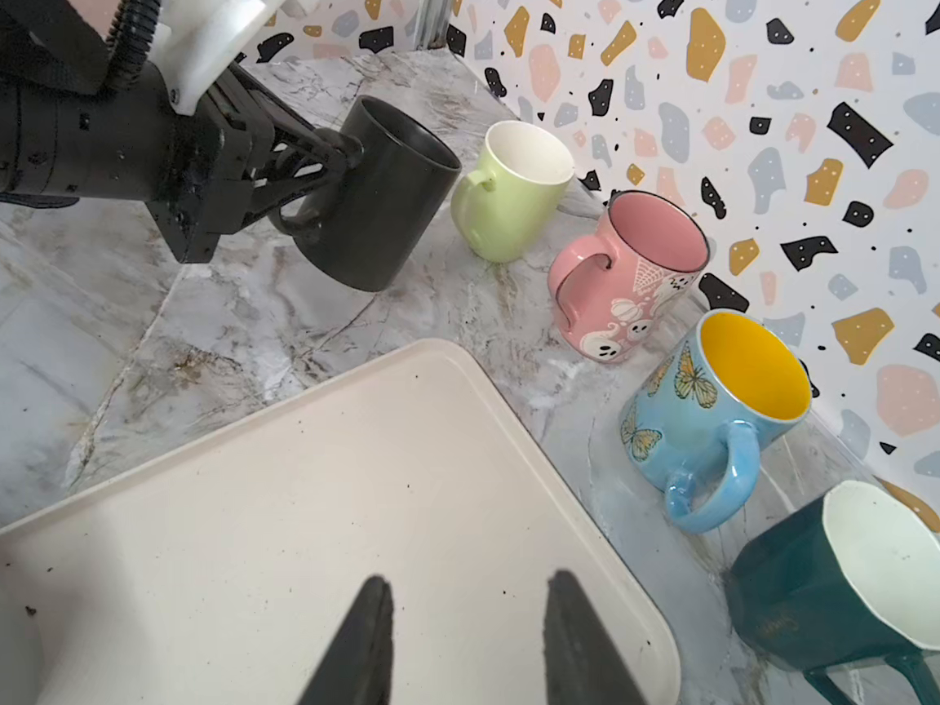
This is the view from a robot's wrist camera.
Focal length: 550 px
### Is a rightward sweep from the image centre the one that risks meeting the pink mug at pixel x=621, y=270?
Yes.

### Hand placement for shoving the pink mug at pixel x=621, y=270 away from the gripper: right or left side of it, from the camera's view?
Left.

